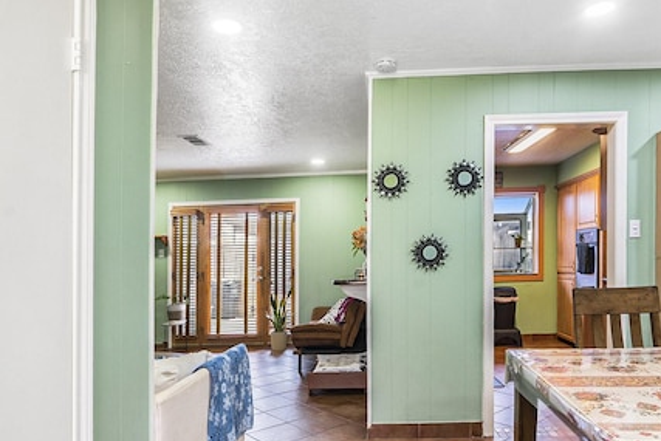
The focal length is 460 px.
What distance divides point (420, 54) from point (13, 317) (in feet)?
8.56

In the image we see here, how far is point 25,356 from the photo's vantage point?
1.14m

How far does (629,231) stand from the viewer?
295 centimetres

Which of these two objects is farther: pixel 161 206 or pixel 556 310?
pixel 161 206

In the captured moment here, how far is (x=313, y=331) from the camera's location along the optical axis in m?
4.63

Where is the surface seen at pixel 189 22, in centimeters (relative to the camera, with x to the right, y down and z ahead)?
(-75, -106, 263)

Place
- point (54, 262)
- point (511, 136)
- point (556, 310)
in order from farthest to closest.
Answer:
point (556, 310), point (511, 136), point (54, 262)

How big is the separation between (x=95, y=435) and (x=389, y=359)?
6.97 feet

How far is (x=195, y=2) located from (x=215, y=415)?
6.66ft

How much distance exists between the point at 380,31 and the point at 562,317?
5071 mm

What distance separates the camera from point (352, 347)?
459 centimetres

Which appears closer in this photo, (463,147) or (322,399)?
(463,147)

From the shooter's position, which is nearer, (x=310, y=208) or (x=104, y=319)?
(x=104, y=319)

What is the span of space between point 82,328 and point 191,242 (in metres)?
6.07

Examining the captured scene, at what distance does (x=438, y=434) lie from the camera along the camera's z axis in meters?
3.03

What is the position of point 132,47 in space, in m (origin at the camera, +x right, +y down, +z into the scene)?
(-0.68, -0.59, 1.68)

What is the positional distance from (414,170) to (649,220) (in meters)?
1.61

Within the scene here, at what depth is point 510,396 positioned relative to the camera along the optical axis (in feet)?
12.4

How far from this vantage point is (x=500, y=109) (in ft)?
10.4

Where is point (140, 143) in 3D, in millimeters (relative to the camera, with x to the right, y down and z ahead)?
(-680, -272, 1721)

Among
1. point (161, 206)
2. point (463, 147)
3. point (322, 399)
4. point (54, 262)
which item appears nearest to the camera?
point (54, 262)

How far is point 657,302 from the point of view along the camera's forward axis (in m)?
1.99

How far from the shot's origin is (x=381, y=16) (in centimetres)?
252
